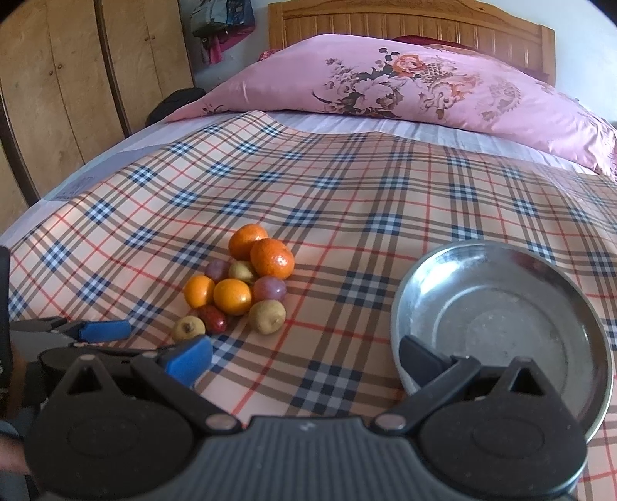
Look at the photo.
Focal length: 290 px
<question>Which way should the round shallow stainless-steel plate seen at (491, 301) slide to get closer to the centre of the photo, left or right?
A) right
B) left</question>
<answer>B</answer>
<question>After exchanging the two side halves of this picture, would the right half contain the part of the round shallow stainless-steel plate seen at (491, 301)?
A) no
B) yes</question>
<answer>A</answer>
